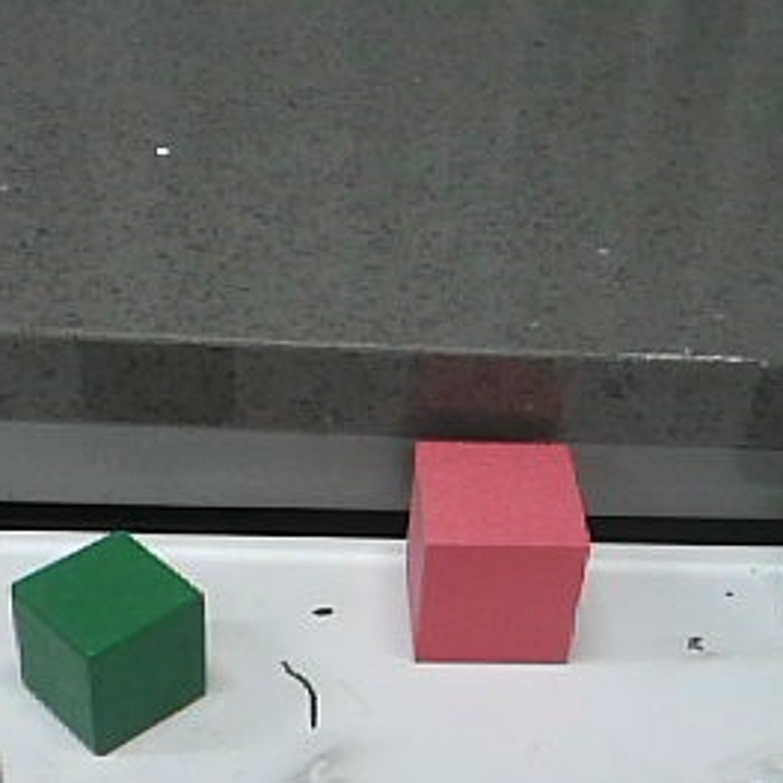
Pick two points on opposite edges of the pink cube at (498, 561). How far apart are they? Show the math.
True size: about 8.1 cm
Edges: (498, 443), (498, 659)
Size in pixels = 659 - 443 = 216 px
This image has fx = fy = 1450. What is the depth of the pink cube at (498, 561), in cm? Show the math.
Distance = focal length * true size / size in pixels = 1450 * 8.1 / 216 = 54.4 cm
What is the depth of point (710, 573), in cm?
59.4
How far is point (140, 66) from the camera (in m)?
0.712
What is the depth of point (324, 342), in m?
0.539
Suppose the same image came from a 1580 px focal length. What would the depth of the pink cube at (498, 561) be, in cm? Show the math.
Distance = focal length * true size / size in pixels = 1580 * 8.1 / 216 = 59.2 cm
